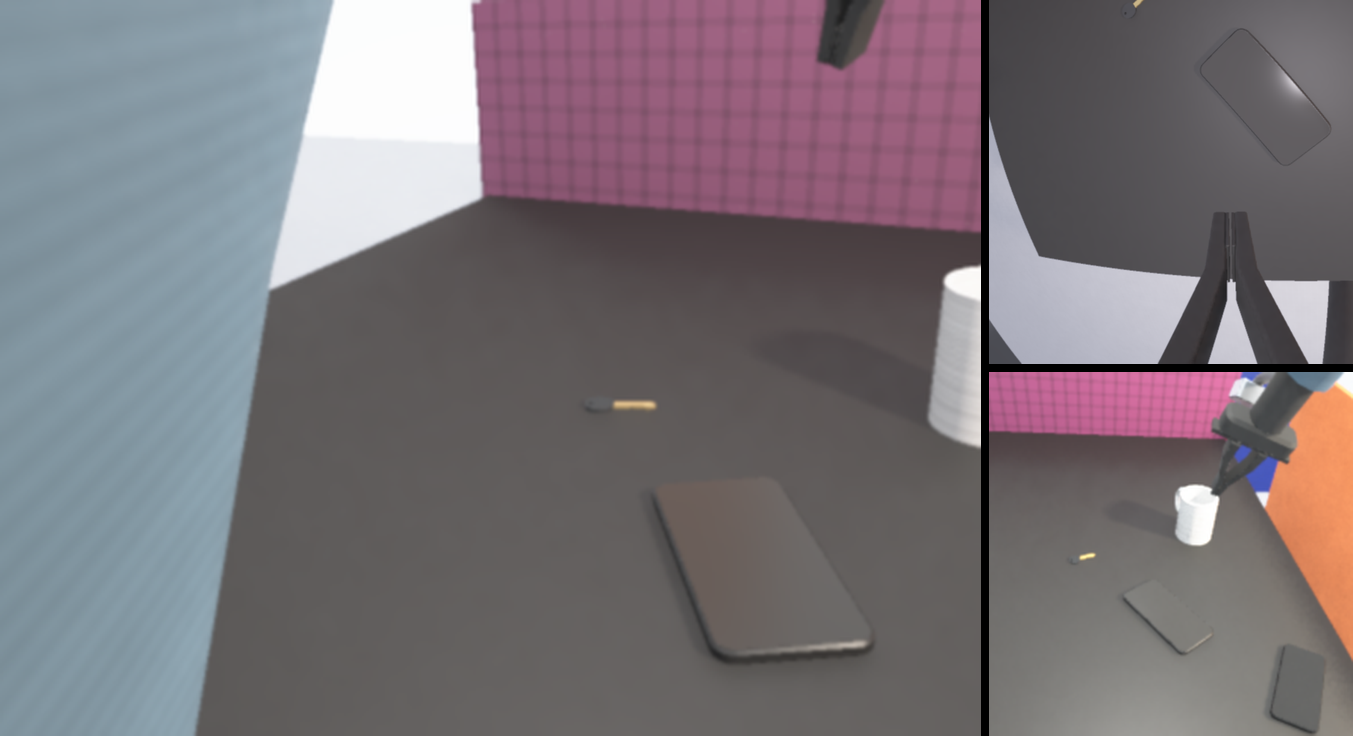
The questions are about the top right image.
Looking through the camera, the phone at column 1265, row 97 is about 32.6cm away.
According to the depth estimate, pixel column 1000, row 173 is 195.6cm from the camera.
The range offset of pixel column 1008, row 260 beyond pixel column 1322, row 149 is 212.0cm.
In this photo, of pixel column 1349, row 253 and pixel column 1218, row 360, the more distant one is pixel column 1218, row 360.
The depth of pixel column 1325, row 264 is 37.3cm.
